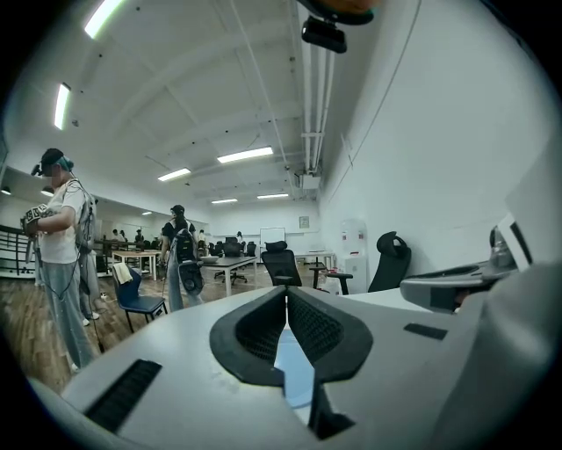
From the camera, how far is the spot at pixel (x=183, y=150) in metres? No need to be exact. 2.9 meters
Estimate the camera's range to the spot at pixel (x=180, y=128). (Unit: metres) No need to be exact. 2.2 meters
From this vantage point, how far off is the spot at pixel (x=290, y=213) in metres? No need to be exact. 5.1 meters
